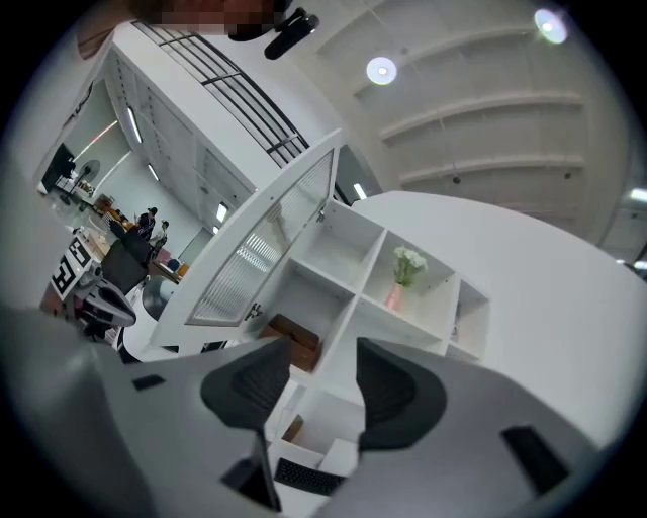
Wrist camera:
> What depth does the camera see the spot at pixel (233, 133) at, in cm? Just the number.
133.1
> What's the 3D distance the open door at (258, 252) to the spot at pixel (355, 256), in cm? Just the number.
57.3
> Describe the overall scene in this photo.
A fisheye view from a gripper shows a white shelving unit with an open, ribbed-glass door, holding a vase of flowers and a brown object. To the left is a busy office-like area with people, chairs and desks, and round lights shine from the high ceiling above. The picture is tilted, and two gripper fingers reach in from the bottom.
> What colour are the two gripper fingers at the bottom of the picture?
Black
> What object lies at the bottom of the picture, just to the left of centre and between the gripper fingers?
A black keyboard
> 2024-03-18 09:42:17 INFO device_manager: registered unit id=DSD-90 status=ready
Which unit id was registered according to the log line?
DSD-90
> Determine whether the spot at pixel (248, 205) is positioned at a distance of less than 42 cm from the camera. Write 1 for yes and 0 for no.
1
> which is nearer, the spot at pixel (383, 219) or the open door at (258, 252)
open door at (258, 252)
